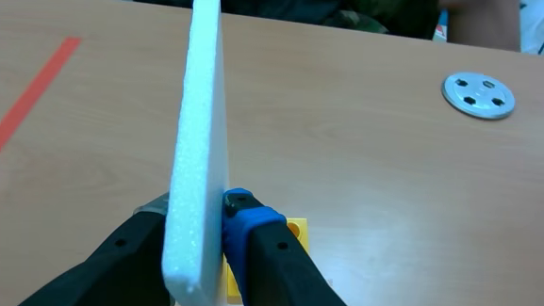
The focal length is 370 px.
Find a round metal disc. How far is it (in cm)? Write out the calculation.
Location: (478, 95)
Opposite edges: (443, 82), (512, 108)
Apparent span = √((512 − 443)² + (108 − 82)²) = 74 px
Actual span ≈ 7.9 cm
Depth = focal length × actual span ÷ apparent span = 370 × 7.9 ÷ 74 = 39.5 cm
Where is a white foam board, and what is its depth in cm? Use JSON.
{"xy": [196, 139], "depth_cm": 8.4}
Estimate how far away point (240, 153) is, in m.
0.359
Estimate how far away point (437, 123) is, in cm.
39.8
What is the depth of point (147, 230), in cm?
9.7
